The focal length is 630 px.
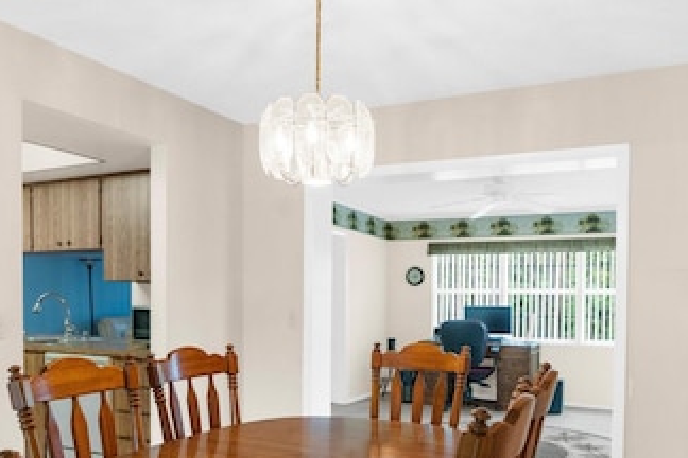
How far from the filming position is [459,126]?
3862 millimetres

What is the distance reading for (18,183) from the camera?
2972 mm

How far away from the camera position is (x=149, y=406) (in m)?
3.77

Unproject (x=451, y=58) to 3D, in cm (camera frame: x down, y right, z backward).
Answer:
(-83, 54, -330)

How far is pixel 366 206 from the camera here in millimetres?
7395

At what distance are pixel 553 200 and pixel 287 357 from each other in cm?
396

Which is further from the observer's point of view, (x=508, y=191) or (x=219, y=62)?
(x=508, y=191)

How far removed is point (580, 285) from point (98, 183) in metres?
5.58

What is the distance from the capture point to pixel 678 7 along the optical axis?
2.75m

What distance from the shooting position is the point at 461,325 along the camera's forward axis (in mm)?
6853

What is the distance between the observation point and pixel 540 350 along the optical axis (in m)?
7.34

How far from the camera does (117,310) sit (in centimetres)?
552

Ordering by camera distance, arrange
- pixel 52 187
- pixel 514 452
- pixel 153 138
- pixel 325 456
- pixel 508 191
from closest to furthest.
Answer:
1. pixel 514 452
2. pixel 325 456
3. pixel 153 138
4. pixel 52 187
5. pixel 508 191

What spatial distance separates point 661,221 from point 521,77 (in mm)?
1064

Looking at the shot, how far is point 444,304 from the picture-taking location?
8338 mm

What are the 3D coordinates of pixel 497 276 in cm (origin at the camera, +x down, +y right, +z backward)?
(65, 199, -816)

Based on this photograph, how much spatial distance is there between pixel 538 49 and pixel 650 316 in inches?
57.6

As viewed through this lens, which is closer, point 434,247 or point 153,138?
point 153,138

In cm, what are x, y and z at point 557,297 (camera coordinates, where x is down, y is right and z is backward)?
(88, 264, -778)

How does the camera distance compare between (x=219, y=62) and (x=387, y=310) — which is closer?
(x=219, y=62)

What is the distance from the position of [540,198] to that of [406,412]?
2717 millimetres

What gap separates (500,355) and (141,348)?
166 inches

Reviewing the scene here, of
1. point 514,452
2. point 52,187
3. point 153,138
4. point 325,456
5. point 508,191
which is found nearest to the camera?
point 514,452
